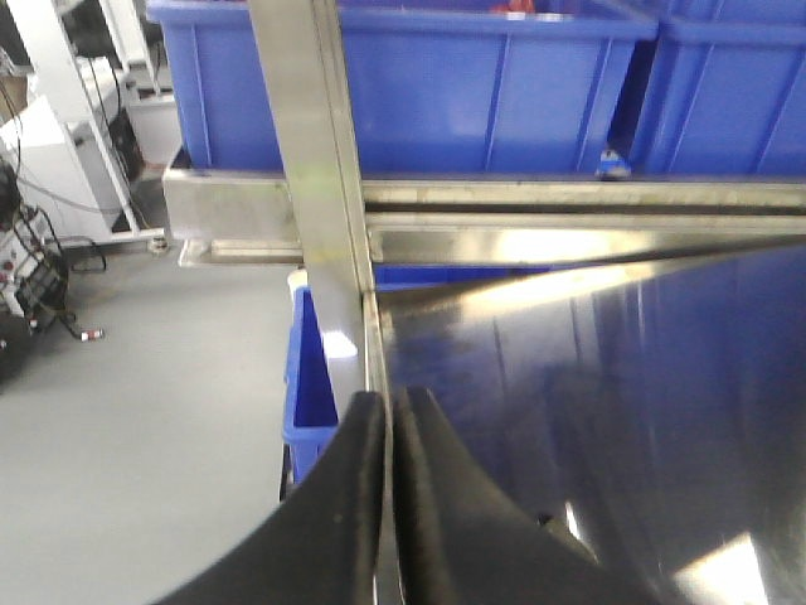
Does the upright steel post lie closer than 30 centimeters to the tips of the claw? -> no
